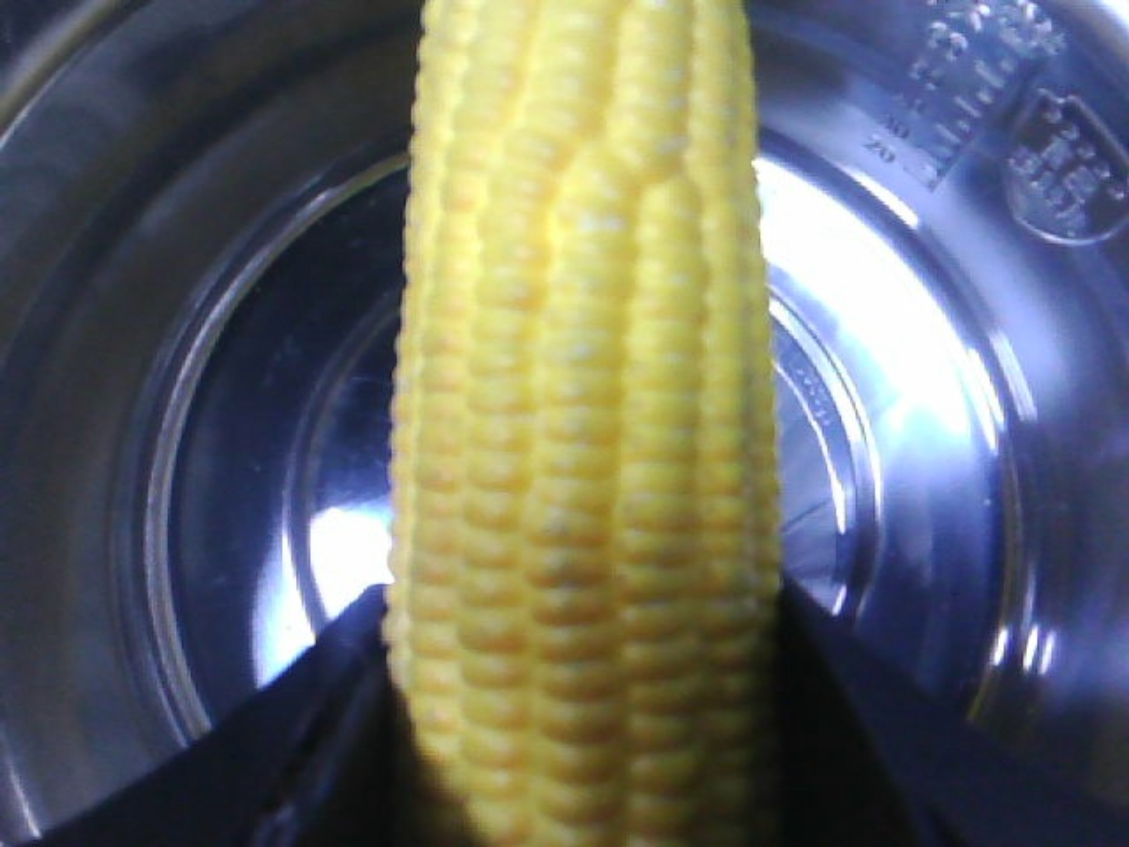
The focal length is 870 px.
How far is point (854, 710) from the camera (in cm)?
7.5
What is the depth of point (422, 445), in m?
0.087
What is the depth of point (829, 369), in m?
0.199
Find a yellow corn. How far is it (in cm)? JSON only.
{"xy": [583, 443], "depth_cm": 8.2}
